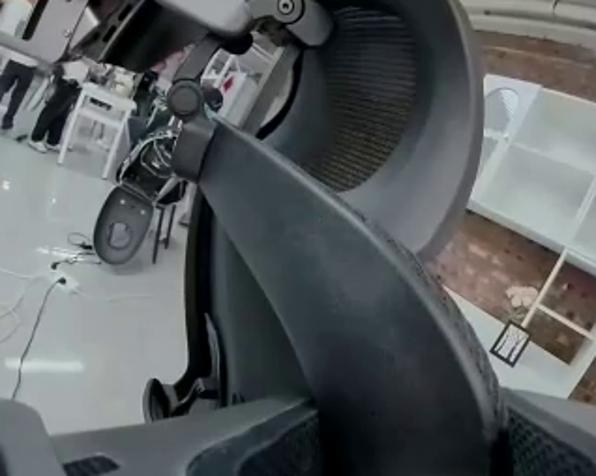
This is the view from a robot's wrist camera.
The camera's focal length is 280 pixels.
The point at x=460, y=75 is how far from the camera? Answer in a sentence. In this image, the depth of the point at x=460, y=75 is roughly 0.116 meters.
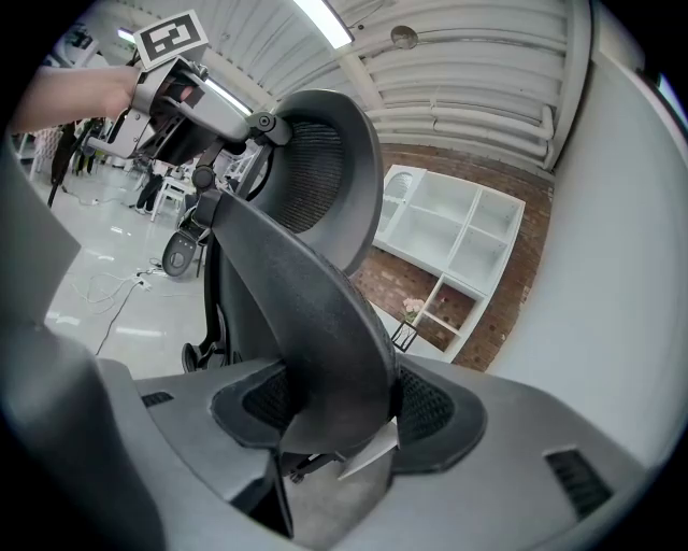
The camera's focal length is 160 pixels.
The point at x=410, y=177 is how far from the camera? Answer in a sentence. In this image, the depth of the point at x=410, y=177 is roughly 1.080 meters.
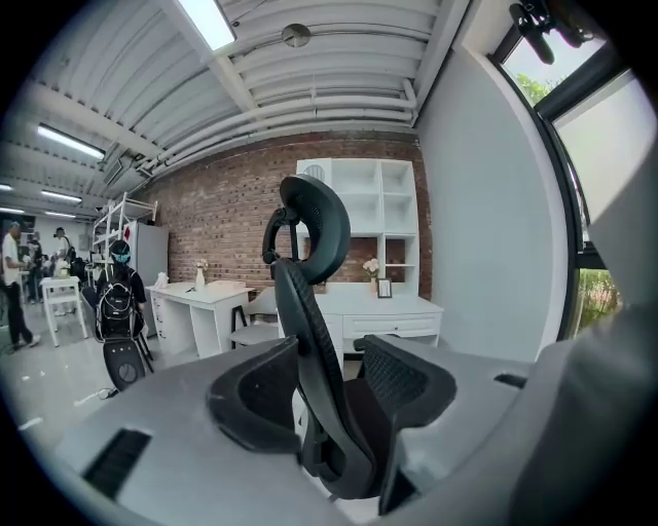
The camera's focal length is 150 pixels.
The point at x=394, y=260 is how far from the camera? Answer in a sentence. In this image, the depth of the point at x=394, y=260 is roughly 1.451 meters.
